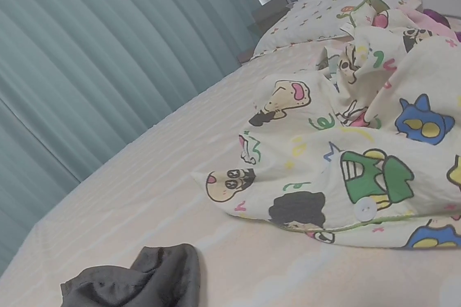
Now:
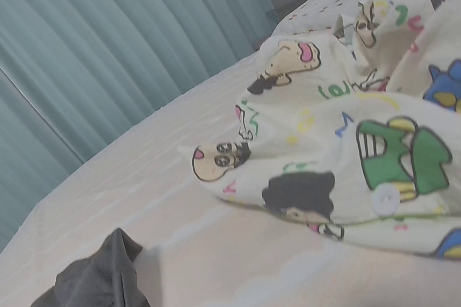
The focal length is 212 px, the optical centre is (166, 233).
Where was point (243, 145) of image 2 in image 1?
[250, 171]
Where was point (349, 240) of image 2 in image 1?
[338, 242]
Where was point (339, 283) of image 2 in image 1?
[334, 275]
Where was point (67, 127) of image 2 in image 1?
[61, 147]
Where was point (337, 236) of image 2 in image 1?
[329, 240]
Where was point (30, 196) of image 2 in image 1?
[27, 217]
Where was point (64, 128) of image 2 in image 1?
[58, 148]
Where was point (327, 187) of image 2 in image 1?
[320, 204]
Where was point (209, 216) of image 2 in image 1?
[222, 230]
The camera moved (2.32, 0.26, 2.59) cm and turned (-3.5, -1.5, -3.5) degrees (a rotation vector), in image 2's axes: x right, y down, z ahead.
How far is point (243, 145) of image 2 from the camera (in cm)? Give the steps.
In image 1: (250, 171)
Lens distortion: too large to triangulate
Depth ≈ 13.2 cm
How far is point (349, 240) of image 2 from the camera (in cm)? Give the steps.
In image 1: (338, 242)
Lens distortion: too large to triangulate
Depth ≈ 8.5 cm
